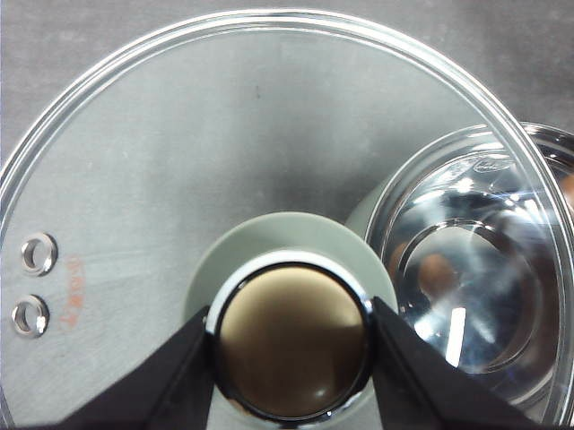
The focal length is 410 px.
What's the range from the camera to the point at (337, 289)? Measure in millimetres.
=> Roughly 104 mm.
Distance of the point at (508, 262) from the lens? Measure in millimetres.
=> Roughly 382 mm.
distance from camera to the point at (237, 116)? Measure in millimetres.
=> Roughly 451 mm.
